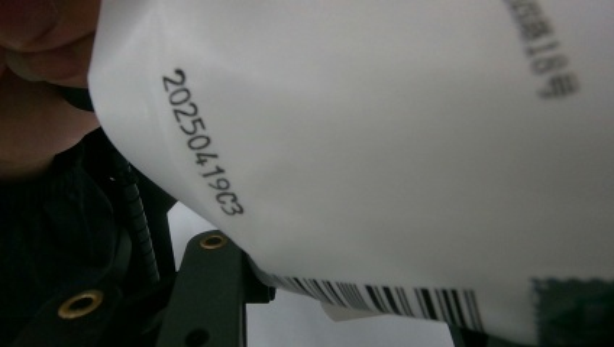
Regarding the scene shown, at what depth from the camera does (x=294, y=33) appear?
0.05 meters

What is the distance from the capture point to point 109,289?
7.3 cm

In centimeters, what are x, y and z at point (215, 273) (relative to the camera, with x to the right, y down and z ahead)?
(-2.3, 2.5, 7.8)

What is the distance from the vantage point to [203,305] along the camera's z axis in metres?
0.07

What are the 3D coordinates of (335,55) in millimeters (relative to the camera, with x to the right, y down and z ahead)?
(5, -19, 49)

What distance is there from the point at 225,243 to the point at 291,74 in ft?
0.18

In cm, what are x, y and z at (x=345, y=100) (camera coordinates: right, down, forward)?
(0.6, -1.2, 5.0)

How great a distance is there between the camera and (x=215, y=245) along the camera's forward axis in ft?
0.29

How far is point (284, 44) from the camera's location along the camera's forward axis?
0.05 metres

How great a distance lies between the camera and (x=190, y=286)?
7.4 centimetres

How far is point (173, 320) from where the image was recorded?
0.07m

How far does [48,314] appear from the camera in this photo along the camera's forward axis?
68 mm

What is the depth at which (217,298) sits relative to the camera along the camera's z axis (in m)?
0.07
